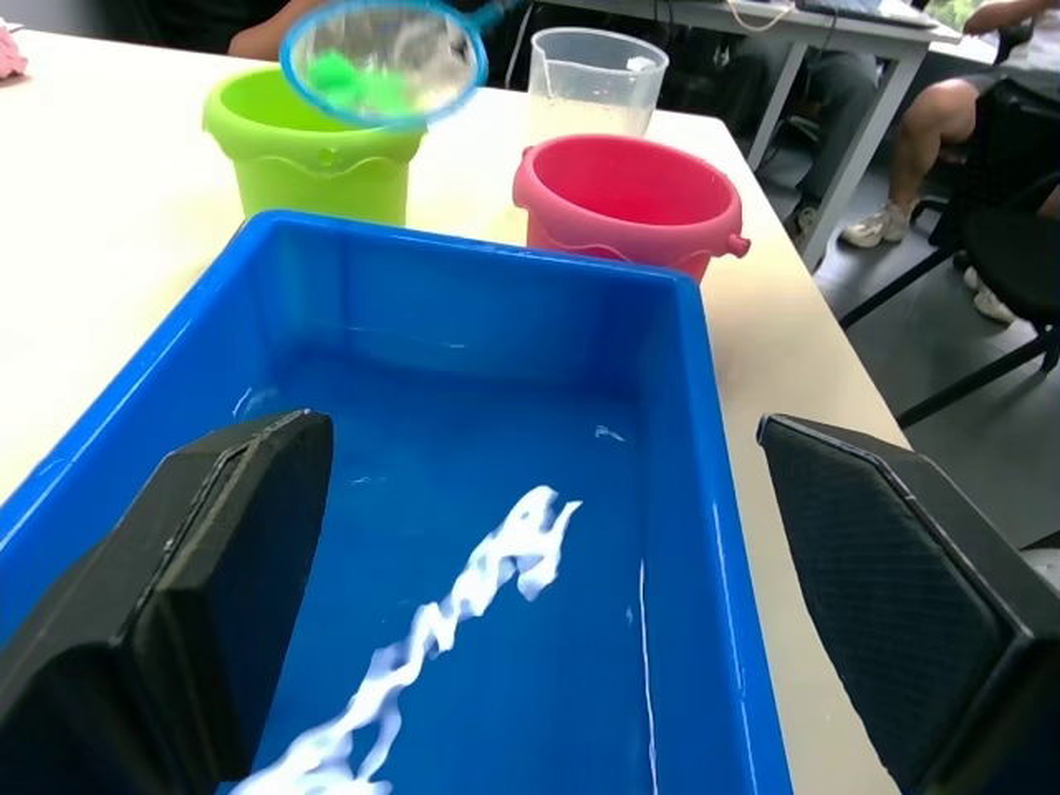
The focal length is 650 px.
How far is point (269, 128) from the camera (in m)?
0.291
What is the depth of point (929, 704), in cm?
6.2
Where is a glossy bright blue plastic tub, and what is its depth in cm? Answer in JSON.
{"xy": [481, 371], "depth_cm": 29.4}
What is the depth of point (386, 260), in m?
0.267
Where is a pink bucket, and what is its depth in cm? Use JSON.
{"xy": [613, 197], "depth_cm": 38.1}
